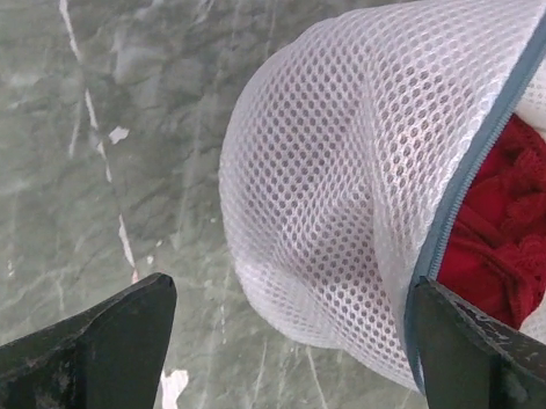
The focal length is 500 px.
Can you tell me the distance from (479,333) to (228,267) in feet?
0.590

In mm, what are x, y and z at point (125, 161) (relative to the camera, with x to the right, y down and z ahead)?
(-68, -20, 240)

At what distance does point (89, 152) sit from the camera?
0.234 meters

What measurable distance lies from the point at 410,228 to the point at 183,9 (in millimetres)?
164

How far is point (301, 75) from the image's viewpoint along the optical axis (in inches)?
7.17

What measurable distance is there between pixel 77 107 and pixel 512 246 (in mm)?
210

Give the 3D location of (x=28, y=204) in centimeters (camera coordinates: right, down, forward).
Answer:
(-10.6, 0.0, 22.5)

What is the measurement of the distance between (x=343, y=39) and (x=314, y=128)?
0.106ft

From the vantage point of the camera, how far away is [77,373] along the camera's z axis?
0.089 meters

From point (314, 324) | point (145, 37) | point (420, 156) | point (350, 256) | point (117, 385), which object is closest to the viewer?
point (117, 385)

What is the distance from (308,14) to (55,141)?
14.3 centimetres

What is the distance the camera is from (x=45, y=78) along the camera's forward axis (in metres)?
0.225

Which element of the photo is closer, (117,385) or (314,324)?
(117,385)

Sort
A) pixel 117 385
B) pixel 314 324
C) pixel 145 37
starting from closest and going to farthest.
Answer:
pixel 117 385 → pixel 314 324 → pixel 145 37

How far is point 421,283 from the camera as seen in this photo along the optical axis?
135 mm

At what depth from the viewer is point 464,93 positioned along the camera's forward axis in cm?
14.6

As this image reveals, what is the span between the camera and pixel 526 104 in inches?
8.21

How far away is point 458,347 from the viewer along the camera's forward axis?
0.318 feet

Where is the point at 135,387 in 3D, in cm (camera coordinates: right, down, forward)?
(-3.2, 4.3, 11.7)

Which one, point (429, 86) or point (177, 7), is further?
point (177, 7)

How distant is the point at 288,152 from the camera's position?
184 millimetres

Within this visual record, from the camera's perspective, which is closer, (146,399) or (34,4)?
(146,399)

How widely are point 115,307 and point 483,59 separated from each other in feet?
0.407
